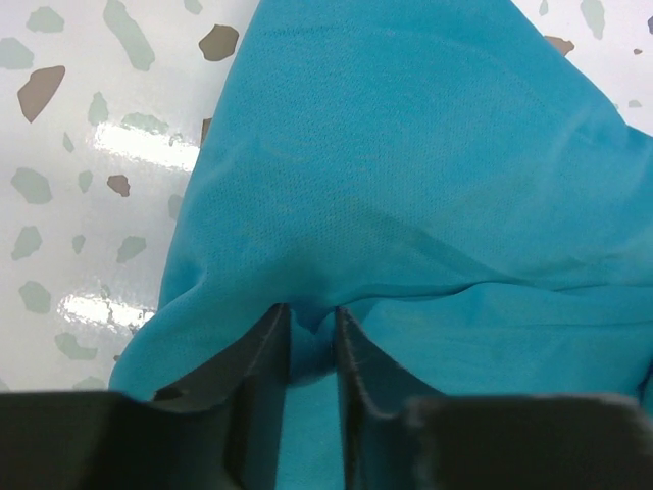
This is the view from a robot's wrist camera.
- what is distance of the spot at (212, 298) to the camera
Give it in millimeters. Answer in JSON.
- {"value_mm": 139}
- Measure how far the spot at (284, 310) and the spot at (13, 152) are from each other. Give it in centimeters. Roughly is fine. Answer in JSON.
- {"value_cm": 14}
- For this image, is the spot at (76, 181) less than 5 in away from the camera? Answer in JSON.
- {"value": false}
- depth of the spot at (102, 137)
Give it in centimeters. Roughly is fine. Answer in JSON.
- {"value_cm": 18}
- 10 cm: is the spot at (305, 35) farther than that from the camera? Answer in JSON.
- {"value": true}
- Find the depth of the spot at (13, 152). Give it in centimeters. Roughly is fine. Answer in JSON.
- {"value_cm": 17}
